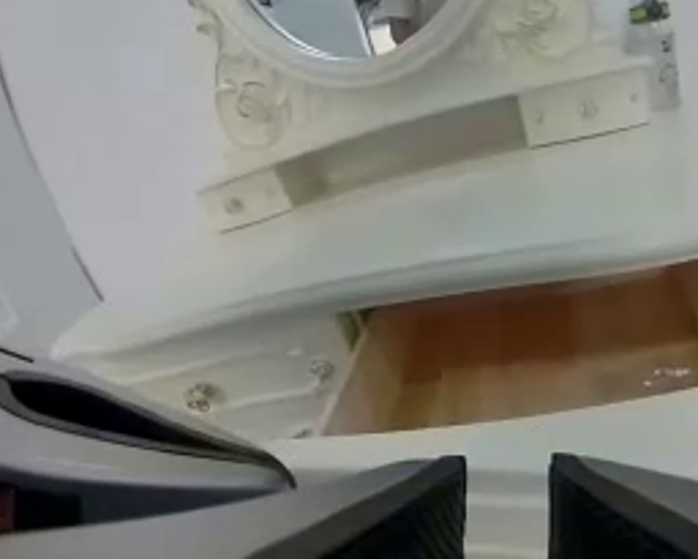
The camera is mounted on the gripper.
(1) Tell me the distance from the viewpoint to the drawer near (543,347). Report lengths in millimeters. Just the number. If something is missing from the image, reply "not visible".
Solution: 357
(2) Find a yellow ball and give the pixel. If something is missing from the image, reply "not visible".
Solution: not visible
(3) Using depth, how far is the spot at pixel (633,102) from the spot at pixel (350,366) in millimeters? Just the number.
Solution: 456
